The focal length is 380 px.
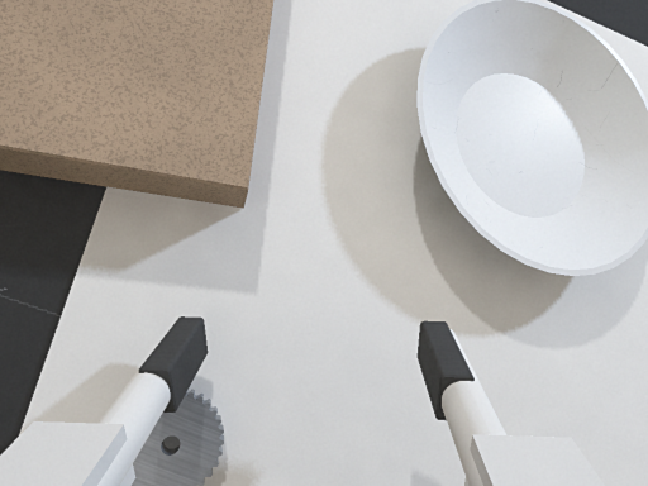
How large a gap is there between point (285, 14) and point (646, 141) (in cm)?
21.5

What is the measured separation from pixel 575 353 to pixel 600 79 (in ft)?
0.527

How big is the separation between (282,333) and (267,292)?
0.061 ft

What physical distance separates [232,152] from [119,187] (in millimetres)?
51

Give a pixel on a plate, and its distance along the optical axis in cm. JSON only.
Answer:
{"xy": [537, 134], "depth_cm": 22.1}

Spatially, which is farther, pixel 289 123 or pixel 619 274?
pixel 619 274

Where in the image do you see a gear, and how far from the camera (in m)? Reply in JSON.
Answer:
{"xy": [191, 449], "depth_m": 0.140}

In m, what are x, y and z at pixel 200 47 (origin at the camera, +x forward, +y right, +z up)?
(0.151, -0.049, 0.078)

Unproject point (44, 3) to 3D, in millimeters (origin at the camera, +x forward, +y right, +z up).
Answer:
(138, -101, 87)

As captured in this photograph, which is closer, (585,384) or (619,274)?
(585,384)

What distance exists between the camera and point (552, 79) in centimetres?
22.9

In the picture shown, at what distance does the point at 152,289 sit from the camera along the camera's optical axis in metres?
0.154

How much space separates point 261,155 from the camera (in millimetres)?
177

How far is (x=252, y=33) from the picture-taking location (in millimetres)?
159

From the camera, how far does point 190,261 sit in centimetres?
16.0

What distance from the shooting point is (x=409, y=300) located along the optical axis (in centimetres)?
18.3

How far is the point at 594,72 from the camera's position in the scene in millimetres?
226

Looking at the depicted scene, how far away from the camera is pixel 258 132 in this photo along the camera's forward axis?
179 millimetres

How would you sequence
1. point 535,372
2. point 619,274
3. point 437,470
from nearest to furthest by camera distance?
point 437,470 < point 535,372 < point 619,274
